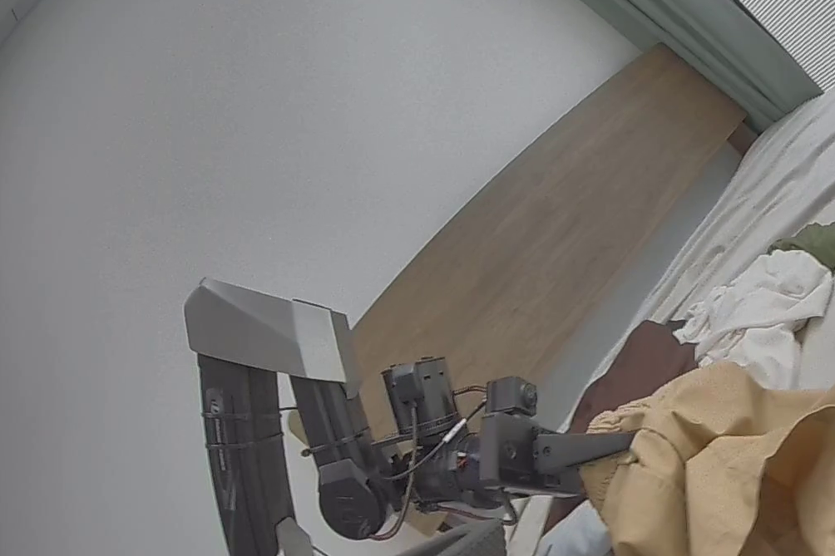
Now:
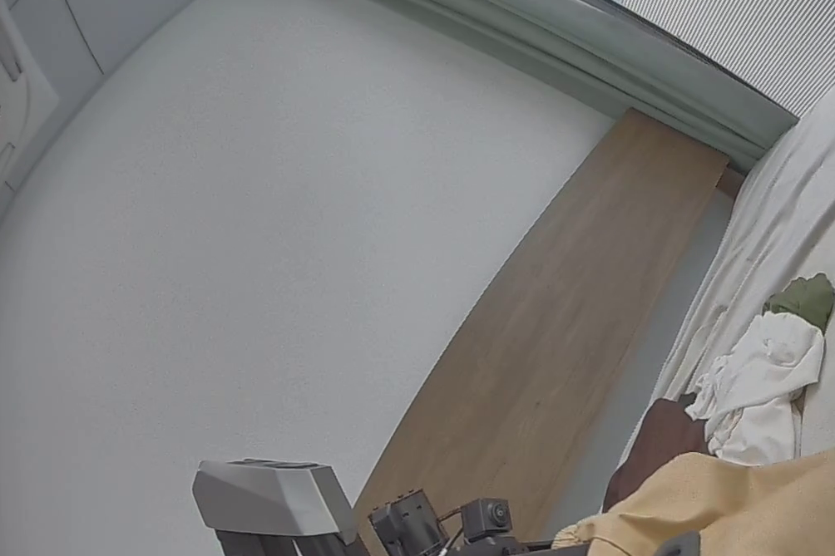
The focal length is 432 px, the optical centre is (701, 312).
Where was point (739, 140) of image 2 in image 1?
[761, 98]
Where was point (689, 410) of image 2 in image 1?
[678, 334]
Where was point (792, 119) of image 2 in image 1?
[817, 90]
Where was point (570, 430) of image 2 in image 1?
[543, 343]
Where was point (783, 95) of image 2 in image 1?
[813, 65]
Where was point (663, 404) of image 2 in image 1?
[650, 325]
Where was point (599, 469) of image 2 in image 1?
[569, 382]
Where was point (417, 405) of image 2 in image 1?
[393, 290]
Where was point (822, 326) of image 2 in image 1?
[832, 268]
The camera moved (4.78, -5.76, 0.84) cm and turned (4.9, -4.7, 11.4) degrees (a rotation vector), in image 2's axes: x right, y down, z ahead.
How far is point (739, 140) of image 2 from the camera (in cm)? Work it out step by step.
In image 1: (761, 98)
Lens distortion: too large to triangulate
Depth by eye ≈ 133.8 cm
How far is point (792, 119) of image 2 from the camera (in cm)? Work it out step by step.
In image 1: (817, 90)
Lens distortion: too large to triangulate
Depth by eye ≈ 123.0 cm
